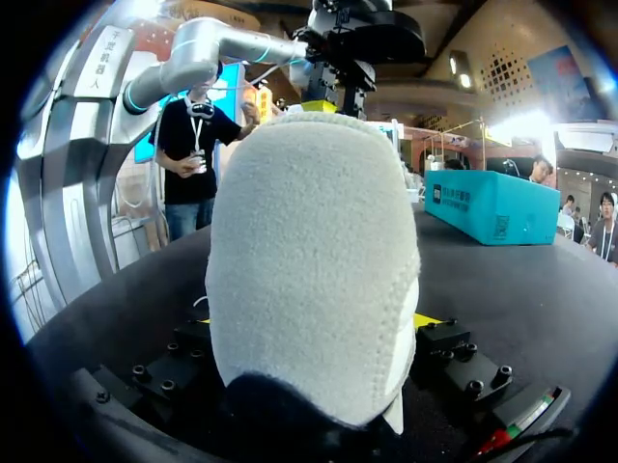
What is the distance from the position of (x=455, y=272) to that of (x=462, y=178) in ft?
0.911

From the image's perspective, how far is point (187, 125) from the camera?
729mm

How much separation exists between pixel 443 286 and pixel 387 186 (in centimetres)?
19.7

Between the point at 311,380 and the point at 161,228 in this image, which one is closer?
the point at 311,380

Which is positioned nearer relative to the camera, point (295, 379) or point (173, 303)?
point (295, 379)

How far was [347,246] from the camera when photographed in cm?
4.5

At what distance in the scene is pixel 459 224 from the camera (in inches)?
15.54

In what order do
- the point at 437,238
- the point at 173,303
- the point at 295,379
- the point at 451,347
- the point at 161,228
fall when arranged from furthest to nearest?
the point at 161,228
the point at 437,238
the point at 173,303
the point at 451,347
the point at 295,379

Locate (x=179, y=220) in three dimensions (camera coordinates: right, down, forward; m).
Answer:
(-0.762, -0.090, 0.882)

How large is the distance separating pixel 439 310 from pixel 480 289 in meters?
0.073

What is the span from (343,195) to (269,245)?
20 mm

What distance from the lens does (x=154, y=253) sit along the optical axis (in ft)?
0.956

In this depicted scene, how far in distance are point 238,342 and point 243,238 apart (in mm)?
27

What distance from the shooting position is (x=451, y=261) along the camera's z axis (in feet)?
0.814

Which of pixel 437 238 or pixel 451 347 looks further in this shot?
pixel 437 238

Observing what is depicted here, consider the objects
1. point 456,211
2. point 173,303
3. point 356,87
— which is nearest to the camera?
point 173,303

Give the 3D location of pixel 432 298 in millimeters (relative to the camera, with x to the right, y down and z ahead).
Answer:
(109, 61, 175)

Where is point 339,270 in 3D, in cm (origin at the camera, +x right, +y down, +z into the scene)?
(0.4, 0.7, 4.4)

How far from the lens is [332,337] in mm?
42

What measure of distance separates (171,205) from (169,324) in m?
1.006

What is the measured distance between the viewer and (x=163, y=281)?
0.665 ft

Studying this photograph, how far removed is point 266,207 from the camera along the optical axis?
1.81 inches

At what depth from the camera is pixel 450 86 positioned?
3723 millimetres
